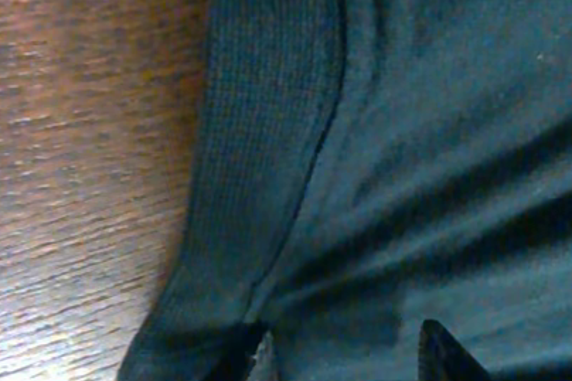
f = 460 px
**Question:** What's the distance to the fabric at <499, 152> from the camera position in inches?
**Answer:** Maybe 3.9 inches.

**Question:** Horizontal alignment with the fabric at <499, 152> requires moving which way, left or right?
**Answer:** Right, that's it.

**Question:** Quick one: in the hand's frame, is the fabric at <499, 152> up or down from the tool line, and how far in inches?
**Answer:** Shift 1.3 inches up to line up.

